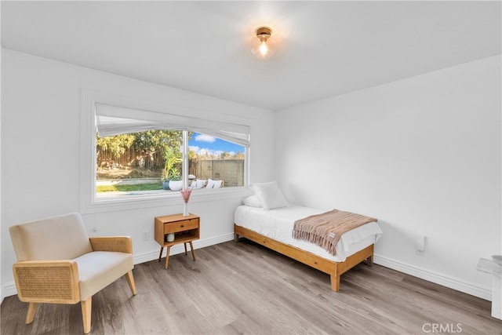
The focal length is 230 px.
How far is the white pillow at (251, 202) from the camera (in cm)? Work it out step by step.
Edge pixels: (241, 202), (261, 206)
True size ≈ 34.3 cm
Apparent size = √((261 − 241)² + (206 − 202)²) = 20 px
Distance from the camera = focal length × true size ÷ apparent size = 230 × 34.3 ÷ 20 = 394.4 cm
